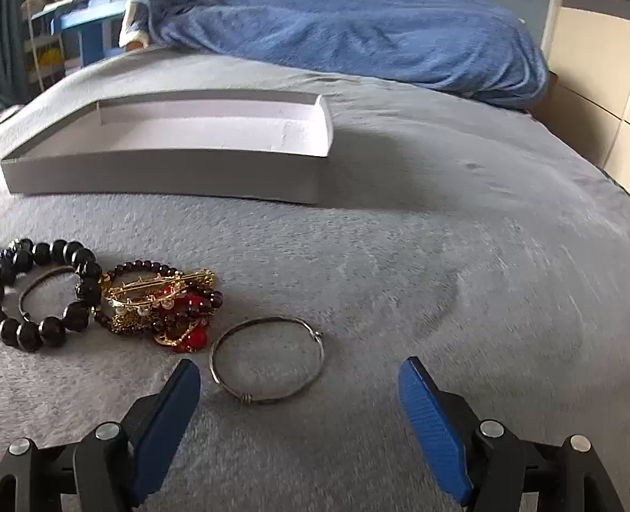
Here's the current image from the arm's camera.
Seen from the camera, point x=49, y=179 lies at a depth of 202 mm.
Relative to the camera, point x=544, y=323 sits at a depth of 169 mm.
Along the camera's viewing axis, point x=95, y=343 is 124 mm out.
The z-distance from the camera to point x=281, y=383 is 125 mm.
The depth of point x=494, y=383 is 134 mm.
